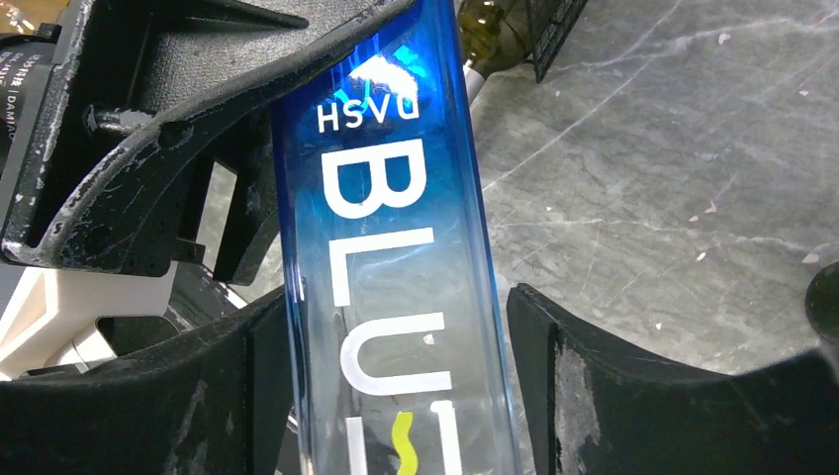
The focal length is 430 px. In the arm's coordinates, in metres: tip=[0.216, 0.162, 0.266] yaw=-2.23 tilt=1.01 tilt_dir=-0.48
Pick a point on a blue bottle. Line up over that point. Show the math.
Blue bottle: at (403, 388)
Going straight down, the gripper lands at: (410, 289)
Error right in the picture: about 0.009 m
Error up in the picture: about -0.026 m
Picture right, in the arm's axes = (cos(yaw), sin(yaw)) = (cos(-2.23), sin(-2.23)) = (-0.612, -0.790)
Picture up, in the arm's axes = (-sin(yaw), cos(yaw)) = (0.790, -0.612)
Move = error right * picture right + error up * picture up = 0.009 * (-0.612, -0.790) + (-0.026) * (0.790, -0.612) = (-0.026, 0.009) m
Target = tip + move = (0.216, 0.162) + (-0.026, 0.009) = (0.190, 0.171) m
Length of the move = sqrt((-0.026)^2 + 0.009^2) = 0.028 m
Already lined up (within 0.02 m)? 0.028 >= 0.02, so no
